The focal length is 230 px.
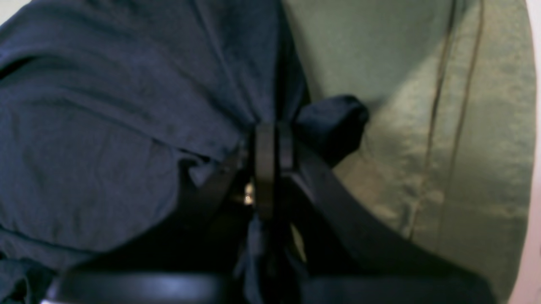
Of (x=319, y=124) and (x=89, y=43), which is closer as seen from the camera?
(x=319, y=124)

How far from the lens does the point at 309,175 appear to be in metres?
0.08

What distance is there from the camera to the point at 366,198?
127 millimetres

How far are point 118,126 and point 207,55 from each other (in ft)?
0.27

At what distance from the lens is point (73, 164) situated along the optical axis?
17.5 cm

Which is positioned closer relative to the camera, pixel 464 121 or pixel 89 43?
pixel 464 121

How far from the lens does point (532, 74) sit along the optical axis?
120mm

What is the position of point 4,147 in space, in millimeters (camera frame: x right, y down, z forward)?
(-225, -4, 191)

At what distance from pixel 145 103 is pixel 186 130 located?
0.128 feet

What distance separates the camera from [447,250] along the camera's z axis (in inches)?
4.97

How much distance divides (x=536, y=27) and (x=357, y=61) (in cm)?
9.3

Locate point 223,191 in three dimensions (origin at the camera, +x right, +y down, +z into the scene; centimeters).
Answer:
(-1.5, 1.2, 7.3)

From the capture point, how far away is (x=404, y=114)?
0.13 meters

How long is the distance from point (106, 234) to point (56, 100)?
0.365 ft

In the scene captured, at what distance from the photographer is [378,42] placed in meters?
0.13

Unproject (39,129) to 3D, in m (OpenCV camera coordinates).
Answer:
(-0.185, -0.018, 0.183)

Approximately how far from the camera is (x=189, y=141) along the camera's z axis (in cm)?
14.7

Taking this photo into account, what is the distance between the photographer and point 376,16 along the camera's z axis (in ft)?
0.43

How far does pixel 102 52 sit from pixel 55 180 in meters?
0.11

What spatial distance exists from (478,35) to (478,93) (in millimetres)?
32
